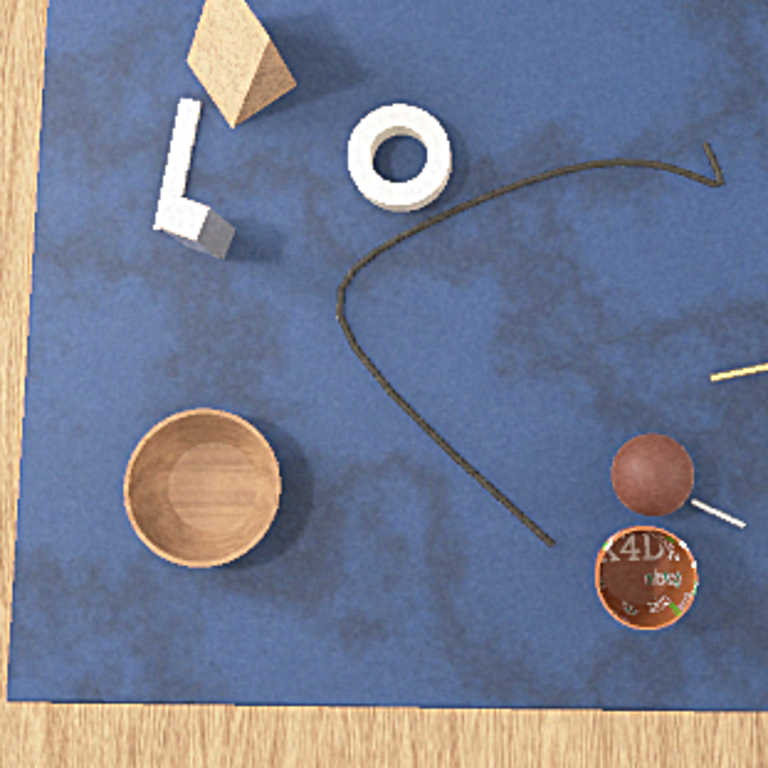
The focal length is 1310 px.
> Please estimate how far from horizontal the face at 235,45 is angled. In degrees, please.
62
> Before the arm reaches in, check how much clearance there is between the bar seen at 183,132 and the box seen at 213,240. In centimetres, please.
1.0
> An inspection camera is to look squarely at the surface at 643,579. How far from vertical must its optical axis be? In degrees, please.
0
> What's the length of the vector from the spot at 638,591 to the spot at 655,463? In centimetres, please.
7.5
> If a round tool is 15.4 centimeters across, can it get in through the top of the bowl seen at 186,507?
no
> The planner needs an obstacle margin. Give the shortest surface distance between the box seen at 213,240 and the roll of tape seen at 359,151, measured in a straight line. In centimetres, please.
7.1
